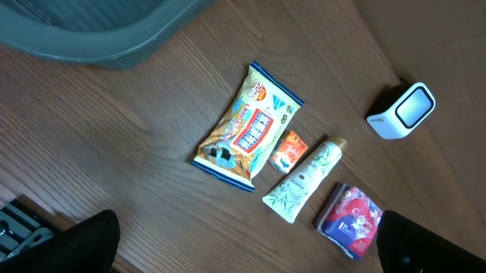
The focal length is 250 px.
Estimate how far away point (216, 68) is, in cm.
46.1
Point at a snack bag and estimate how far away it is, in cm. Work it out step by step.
Location: (235, 150)
Edges: (220, 179), (276, 80)
Apparent size = sqrt((276 - 220)**2 + (179 - 80)**2) = 114 px
True size ~ 21.7 cm
Distance from the camera = focal length * true size / apparent size = 250 * 21.7 / 114 = 47.6 cm
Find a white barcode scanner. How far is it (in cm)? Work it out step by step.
Location: (404, 105)
Edges: (385, 92), (417, 125)
Apparent size = sqrt((417 - 385)**2 + (125 - 92)**2) = 46 px
True size ~ 10.8 cm
Distance from the camera = focal length * true size / apparent size = 250 * 10.8 / 46 = 58.7 cm
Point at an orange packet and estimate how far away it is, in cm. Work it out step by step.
Location: (291, 148)
Edges: (275, 168), (299, 137)
Apparent size = sqrt((299 - 275)**2 + (168 - 137)**2) = 39 px
True size ~ 8.1 cm
Distance from the camera = focal length * true size / apparent size = 250 * 8.1 / 39 = 51.9 cm
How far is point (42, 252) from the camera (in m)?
0.063
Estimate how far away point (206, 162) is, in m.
0.425
